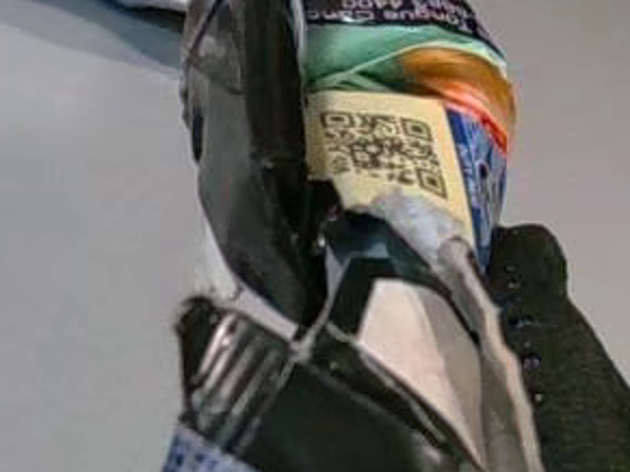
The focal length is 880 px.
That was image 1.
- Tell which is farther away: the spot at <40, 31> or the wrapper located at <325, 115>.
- The spot at <40, 31>
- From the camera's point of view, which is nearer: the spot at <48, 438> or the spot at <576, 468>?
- The spot at <576, 468>
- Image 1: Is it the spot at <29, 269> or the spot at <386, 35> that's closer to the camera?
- The spot at <386, 35>
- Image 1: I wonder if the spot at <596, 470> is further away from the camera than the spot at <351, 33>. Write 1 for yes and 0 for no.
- 0
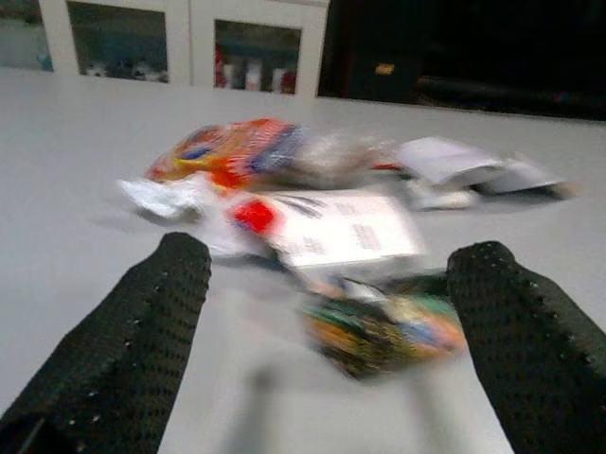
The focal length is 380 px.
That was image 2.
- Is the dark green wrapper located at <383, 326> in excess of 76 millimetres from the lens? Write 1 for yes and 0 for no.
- 1
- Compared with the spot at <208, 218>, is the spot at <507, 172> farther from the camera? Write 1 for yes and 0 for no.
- 1
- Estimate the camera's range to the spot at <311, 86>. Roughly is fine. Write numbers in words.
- One thousand eighty-five millimetres
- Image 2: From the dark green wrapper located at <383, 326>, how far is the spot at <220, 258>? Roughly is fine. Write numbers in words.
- One hundred seventeen millimetres
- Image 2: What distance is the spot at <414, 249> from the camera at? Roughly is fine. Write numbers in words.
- Two hundred fifty-four millimetres
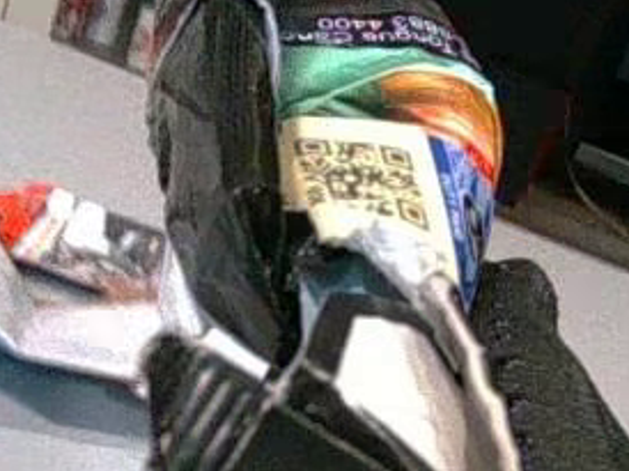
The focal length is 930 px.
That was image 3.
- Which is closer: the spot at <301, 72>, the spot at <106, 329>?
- The spot at <301, 72>
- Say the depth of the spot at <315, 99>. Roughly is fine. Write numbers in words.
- Eighty-seven millimetres
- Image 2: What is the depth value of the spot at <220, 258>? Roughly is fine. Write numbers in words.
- Two hundred forty-four millimetres
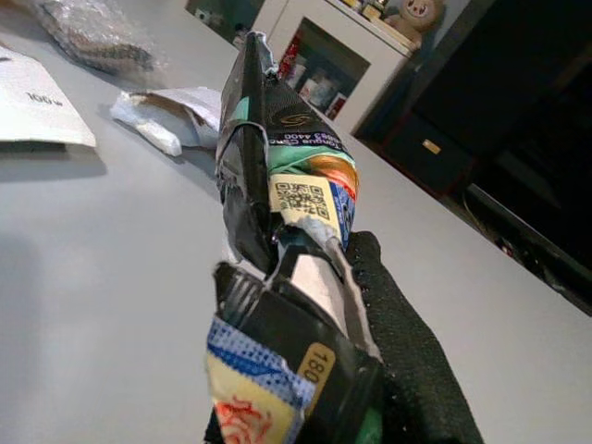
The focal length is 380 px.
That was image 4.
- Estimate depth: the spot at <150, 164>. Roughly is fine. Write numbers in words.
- Two hundred ninety-three millimetres
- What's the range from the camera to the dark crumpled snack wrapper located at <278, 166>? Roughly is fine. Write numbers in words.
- Seventy-nine millimetres
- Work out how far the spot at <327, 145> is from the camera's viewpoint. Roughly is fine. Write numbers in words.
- Ninety-one millimetres
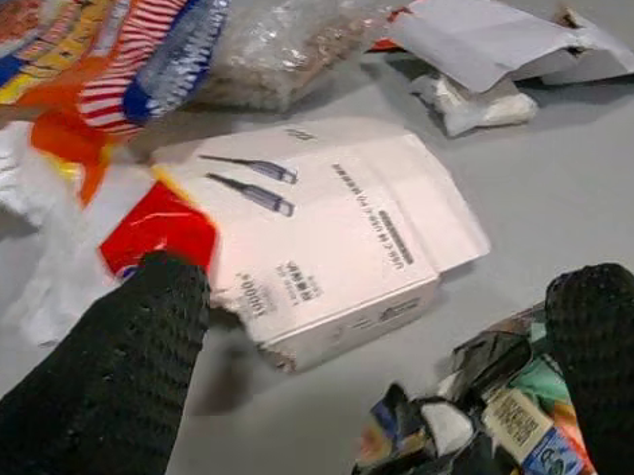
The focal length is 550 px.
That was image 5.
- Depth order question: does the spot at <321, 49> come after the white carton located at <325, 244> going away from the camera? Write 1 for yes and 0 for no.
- 1
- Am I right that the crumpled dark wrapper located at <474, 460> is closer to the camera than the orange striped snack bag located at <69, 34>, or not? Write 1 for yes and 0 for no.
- 1
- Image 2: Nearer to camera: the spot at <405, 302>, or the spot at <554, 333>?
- The spot at <554, 333>
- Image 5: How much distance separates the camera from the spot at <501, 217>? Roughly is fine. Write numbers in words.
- Two hundred thirty-nine millimetres
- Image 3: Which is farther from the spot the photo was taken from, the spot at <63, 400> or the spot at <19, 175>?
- The spot at <19, 175>
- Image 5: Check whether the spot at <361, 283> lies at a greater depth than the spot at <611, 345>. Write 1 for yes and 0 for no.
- 1
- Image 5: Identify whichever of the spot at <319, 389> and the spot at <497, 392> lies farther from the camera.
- The spot at <319, 389>
